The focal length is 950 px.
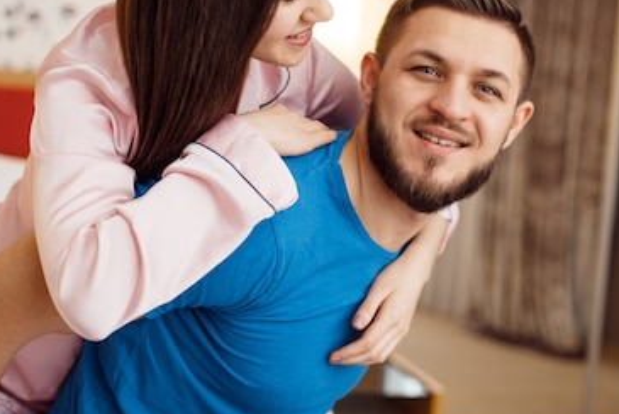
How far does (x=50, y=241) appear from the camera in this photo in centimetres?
93

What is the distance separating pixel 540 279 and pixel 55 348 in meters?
2.70

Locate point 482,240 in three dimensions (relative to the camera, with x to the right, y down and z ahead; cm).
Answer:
(65, 12, 357)

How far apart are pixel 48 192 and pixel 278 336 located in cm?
33

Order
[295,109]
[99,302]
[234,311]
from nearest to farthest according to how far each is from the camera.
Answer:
[99,302] < [234,311] < [295,109]

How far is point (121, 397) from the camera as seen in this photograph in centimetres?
113

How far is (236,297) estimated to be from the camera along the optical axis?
1078 mm

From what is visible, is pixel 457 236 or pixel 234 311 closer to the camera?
pixel 234 311

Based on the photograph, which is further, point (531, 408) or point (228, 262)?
point (531, 408)

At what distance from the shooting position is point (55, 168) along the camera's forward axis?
997 mm

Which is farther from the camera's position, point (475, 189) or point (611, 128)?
point (611, 128)

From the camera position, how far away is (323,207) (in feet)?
3.86

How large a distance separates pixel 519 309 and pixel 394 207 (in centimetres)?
246

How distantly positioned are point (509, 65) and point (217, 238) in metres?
0.51

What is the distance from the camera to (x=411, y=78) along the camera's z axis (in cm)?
127

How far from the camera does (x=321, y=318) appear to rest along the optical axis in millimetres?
1180

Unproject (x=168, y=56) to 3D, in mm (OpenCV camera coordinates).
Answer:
(-158, -168, 1079)

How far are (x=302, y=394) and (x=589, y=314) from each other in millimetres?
2554

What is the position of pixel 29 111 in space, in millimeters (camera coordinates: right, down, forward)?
(-805, -275, 2766)

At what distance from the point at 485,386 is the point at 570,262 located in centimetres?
58

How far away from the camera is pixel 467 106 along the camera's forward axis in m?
1.24

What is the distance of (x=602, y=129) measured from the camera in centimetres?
349

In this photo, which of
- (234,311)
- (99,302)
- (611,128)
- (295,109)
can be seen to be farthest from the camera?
(611,128)
